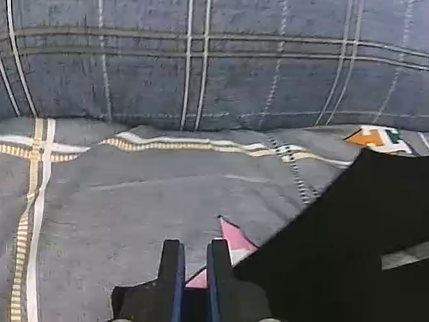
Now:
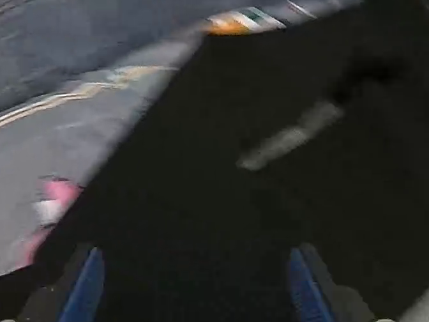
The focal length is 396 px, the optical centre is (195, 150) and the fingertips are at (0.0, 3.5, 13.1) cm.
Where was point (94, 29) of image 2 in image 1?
[277, 98]
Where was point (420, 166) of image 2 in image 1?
out of view
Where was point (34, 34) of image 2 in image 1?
[234, 85]
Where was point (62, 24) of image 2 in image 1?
[258, 86]
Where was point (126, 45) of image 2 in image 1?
[292, 120]
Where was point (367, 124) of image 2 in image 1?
out of view
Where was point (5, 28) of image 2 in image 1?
[215, 70]
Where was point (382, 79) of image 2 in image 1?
out of view
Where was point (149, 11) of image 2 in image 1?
[321, 101]
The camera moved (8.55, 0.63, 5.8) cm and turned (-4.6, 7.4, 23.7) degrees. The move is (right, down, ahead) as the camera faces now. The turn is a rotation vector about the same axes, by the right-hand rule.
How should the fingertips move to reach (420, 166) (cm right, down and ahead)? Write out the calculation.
In image 1: out of view, so can't triangulate
Depth by eye ~ 21.6 cm
Right of the camera ~ 13.8 cm
Down from the camera ~ 1.0 cm
Offset = (right, down, depth) - fingertips = (13.8, 1.0, 21.6) - (0.0, 3.5, 13.1) = (13.8, -2.5, 8.5) cm
Between the fingers? no
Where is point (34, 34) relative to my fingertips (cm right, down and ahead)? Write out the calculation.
In image 1: (234, 85)
Lens distortion: too large to triangulate
Depth by eye ~ 28.5 cm
Right of the camera ~ -12.8 cm
Down from the camera ~ -9.1 cm
Offset = (right, down, depth) - fingertips = (-12.8, -9.1, 28.5) - (0.0, 3.5, 13.1) = (-12.8, -12.6, 15.4) cm
Between the fingers? no
